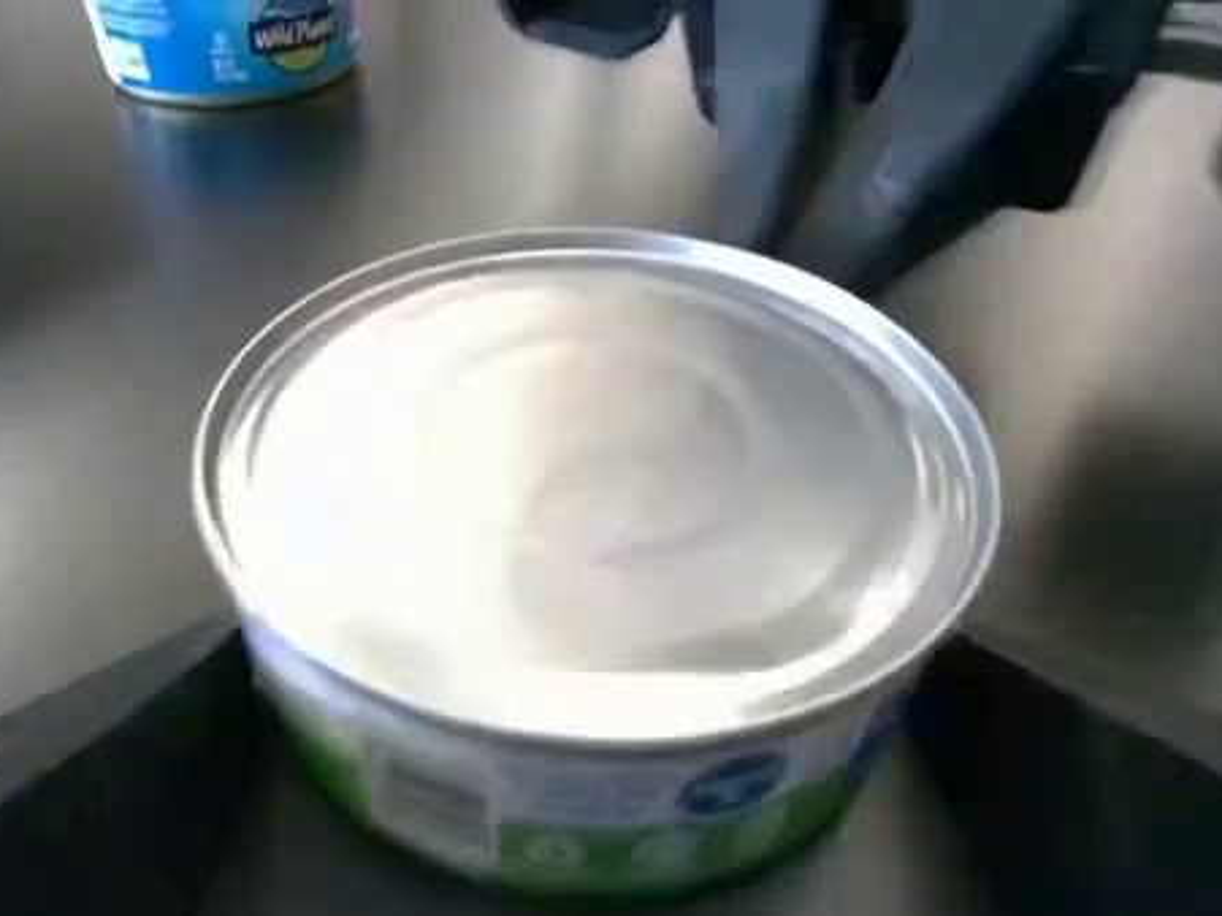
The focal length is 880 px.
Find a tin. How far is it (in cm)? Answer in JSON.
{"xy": [196, 52], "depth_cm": 24.6}
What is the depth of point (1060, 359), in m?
0.157
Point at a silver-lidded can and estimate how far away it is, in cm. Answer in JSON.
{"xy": [600, 497], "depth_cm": 8.7}
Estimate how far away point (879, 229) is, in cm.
12.7
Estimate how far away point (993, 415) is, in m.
0.146
